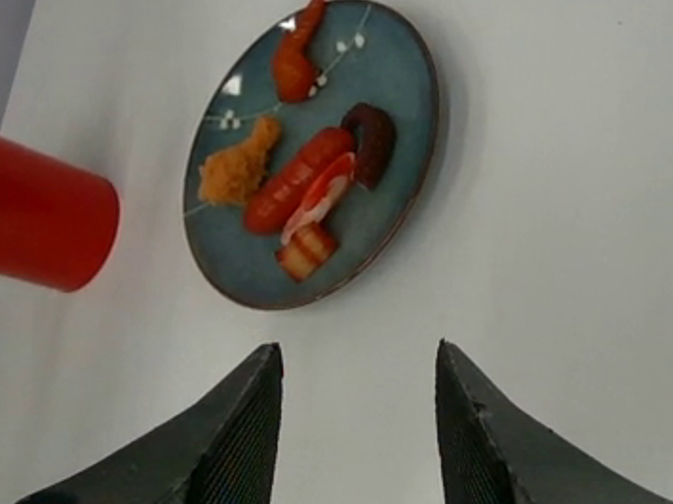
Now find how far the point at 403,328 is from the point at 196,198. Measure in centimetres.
Best guess: 19.4 cm.
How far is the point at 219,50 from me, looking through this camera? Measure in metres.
About 0.605 m.
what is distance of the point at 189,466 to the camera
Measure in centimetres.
The depth is 8.5 cm.
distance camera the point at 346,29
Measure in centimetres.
The point at 346,29 sits about 49.3 cm away.
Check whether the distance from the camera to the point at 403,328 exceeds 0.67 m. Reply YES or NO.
NO
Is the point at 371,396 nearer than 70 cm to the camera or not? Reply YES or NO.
YES
